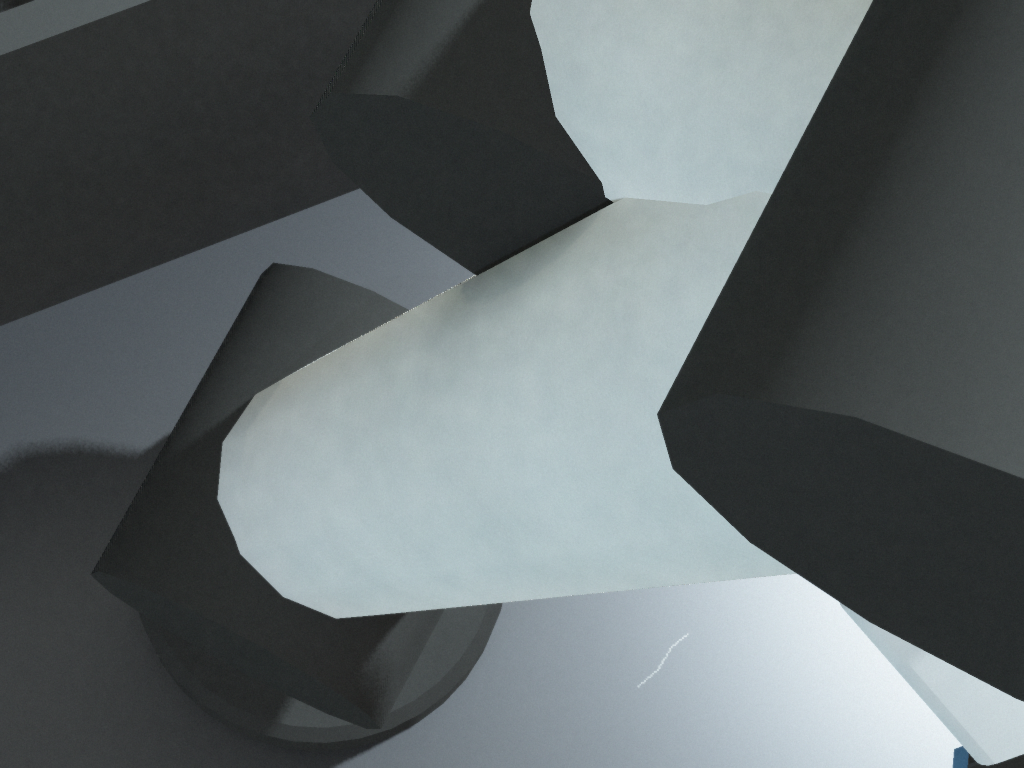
- The spot at pixel (550,593) vs the spot at pixel (210,129), which is nearer the lens? Answer in JSON.
- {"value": "spot at pixel (550,593)"}
- The spot at pixel (235,335) vs the spot at pixel (165,322), which is nearer the lens? Answer in JSON.
- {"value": "spot at pixel (235,335)"}
- The spot at pixel (422,452) vs the spot at pixel (150,659), which is nearer the lens? Answer in JSON.
- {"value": "spot at pixel (422,452)"}
- How far does the camera sit from the spot at pixel (896,726)? Measure in cm. Answer in JSON.
- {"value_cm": 83.5}
- The spot at pixel (422,452) is how far from the spot at pixel (550,593)? Measure in cm. Answer in JSON.
- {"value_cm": 3.6}
